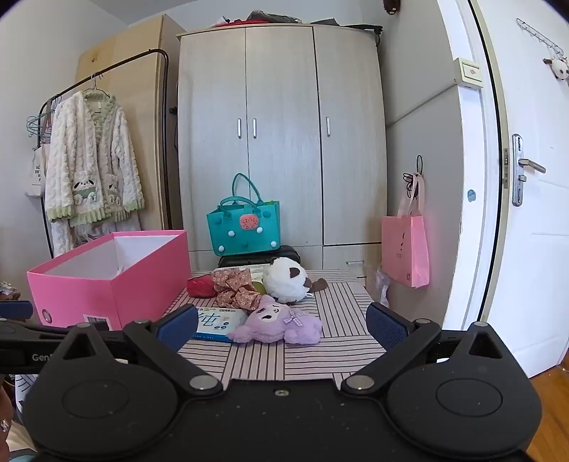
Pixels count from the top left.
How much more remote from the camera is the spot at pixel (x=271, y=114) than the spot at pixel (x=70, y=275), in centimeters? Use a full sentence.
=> The spot at pixel (x=271, y=114) is more remote from the camera than the spot at pixel (x=70, y=275) by 74.9 centimetres.
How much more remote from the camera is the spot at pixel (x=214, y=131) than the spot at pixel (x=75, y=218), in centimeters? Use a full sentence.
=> The spot at pixel (x=214, y=131) is more remote from the camera than the spot at pixel (x=75, y=218) by 26.5 centimetres.
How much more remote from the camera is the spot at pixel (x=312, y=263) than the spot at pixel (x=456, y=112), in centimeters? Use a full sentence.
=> The spot at pixel (x=312, y=263) is more remote from the camera than the spot at pixel (x=456, y=112) by 73.0 centimetres.
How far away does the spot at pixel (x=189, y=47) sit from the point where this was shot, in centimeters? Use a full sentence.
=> The z-distance from the camera to the spot at pixel (x=189, y=47) is 99.7 centimetres.
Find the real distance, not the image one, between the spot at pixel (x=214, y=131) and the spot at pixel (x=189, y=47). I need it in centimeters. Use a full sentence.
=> Measured point to point, the spot at pixel (x=214, y=131) and the spot at pixel (x=189, y=47) are 51.1 centimetres apart.
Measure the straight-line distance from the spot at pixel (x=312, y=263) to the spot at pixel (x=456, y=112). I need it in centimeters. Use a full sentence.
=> Between the spot at pixel (x=312, y=263) and the spot at pixel (x=456, y=112), the distance is 94.4 centimetres.
